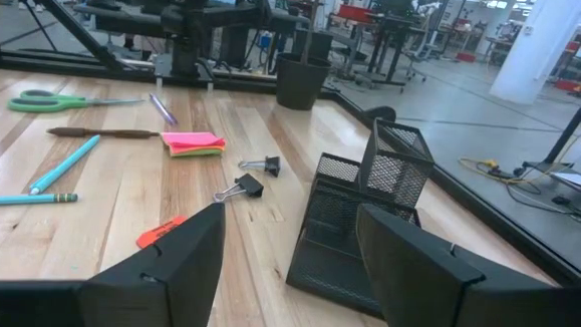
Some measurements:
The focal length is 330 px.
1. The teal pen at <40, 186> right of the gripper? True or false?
False.
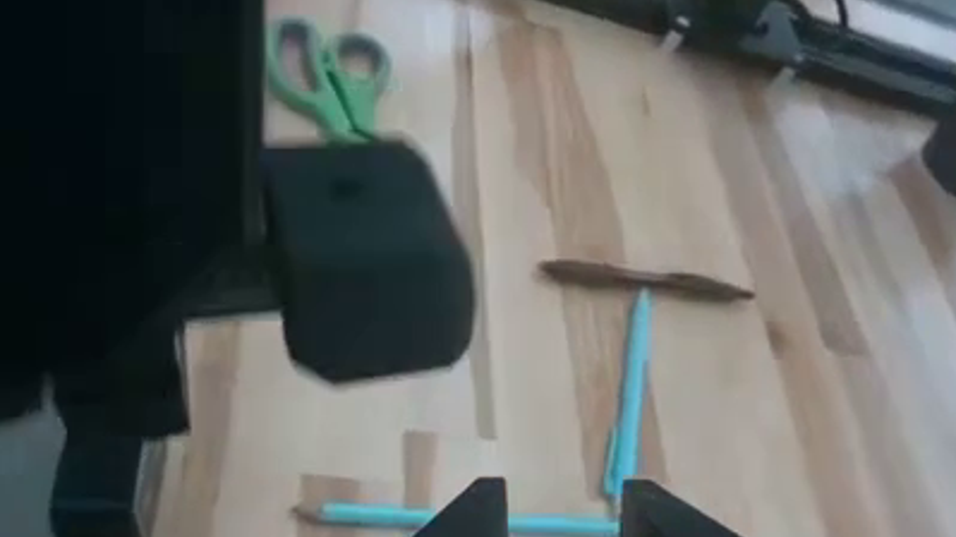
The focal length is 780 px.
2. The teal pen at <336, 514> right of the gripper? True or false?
False.
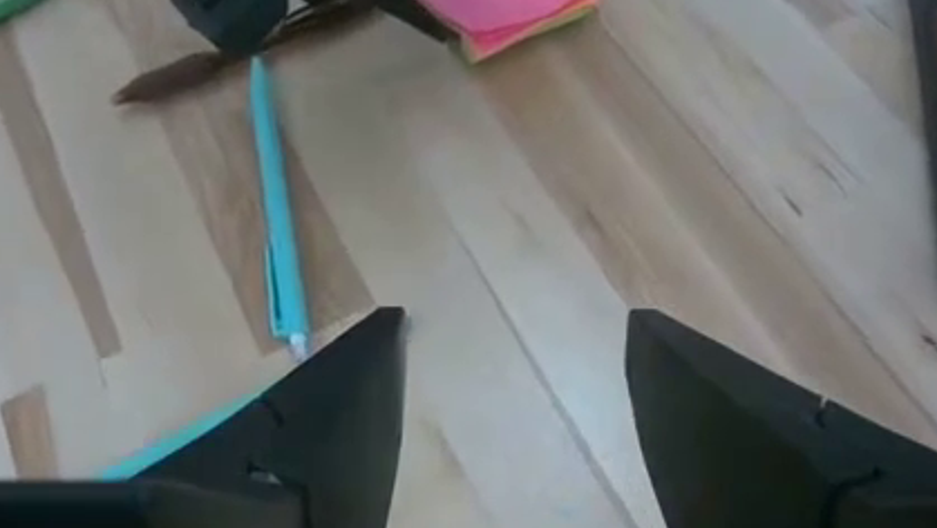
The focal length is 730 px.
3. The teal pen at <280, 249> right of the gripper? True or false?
False.
